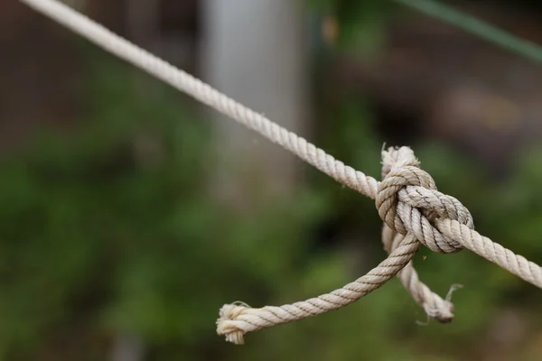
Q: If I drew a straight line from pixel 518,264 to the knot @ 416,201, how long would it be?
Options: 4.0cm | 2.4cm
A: 4.0cm
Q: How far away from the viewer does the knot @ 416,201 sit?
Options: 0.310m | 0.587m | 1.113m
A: 0.310m
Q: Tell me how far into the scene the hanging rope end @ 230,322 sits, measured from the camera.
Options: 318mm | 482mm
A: 318mm
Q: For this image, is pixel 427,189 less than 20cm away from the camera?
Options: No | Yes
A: No
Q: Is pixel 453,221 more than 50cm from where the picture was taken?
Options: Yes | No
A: No
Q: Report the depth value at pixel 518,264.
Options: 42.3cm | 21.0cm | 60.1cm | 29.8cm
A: 29.8cm
